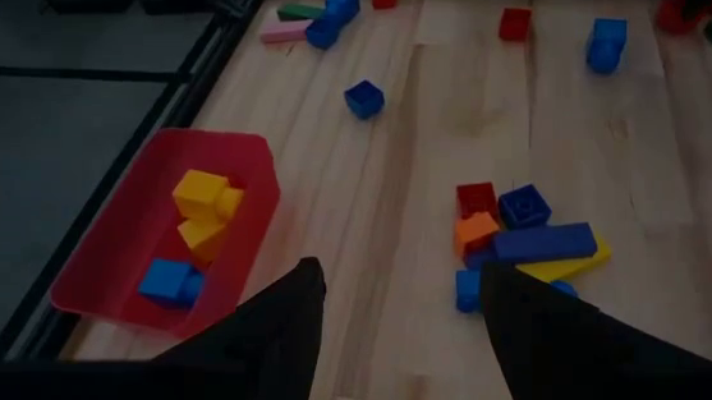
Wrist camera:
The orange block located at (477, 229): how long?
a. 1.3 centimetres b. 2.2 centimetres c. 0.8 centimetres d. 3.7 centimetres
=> d.
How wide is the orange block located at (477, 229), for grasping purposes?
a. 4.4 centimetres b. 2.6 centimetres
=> b.
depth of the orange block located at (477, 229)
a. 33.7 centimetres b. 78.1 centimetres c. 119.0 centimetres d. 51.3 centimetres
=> a.
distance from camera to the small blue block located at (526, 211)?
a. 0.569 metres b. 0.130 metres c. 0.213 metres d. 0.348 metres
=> d.
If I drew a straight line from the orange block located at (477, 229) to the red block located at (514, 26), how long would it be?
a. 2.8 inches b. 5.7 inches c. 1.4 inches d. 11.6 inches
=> d.
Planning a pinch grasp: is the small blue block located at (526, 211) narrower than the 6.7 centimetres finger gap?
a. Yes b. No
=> a.
